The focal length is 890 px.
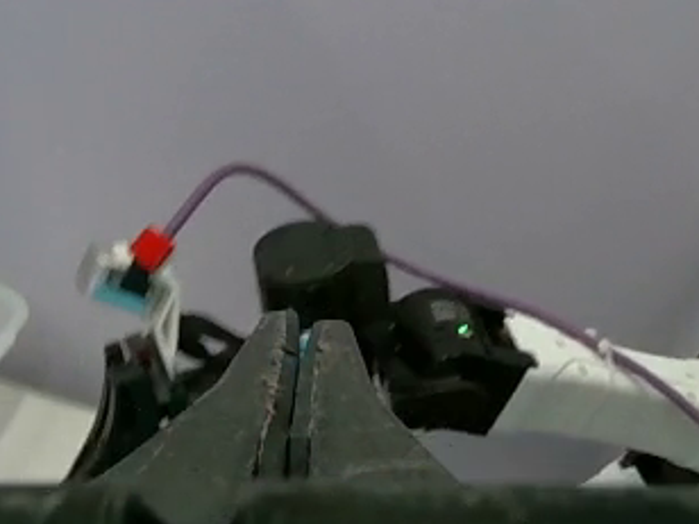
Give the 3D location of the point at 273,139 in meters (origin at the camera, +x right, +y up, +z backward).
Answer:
(-0.070, 0.113, -0.817)

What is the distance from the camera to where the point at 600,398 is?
1.784 ft

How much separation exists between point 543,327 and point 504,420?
2.59 inches

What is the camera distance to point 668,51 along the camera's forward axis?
2.420 feet

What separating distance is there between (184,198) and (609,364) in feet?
1.508

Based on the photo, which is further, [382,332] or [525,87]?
[525,87]

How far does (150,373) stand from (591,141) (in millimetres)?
474

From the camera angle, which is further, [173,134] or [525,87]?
[173,134]

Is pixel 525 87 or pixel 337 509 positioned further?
pixel 525 87

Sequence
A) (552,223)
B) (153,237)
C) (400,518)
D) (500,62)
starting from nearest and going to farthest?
(400,518), (153,237), (500,62), (552,223)

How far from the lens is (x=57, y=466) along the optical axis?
33.51 inches

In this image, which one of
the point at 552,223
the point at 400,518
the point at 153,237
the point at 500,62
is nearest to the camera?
the point at 400,518

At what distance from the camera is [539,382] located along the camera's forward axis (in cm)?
51.6

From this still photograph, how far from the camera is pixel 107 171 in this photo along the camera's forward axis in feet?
2.801

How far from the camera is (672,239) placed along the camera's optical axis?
0.816 m

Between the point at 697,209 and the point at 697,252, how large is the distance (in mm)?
44

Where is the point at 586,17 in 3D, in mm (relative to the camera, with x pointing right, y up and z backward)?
(196, 203, -732)

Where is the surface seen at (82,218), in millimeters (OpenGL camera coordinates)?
(-265, 43, -881)

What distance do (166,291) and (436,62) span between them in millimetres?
385

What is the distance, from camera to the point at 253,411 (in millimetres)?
102

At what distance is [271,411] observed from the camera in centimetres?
10.2

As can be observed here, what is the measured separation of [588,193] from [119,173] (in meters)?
0.441

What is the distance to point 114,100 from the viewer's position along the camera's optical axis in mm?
817
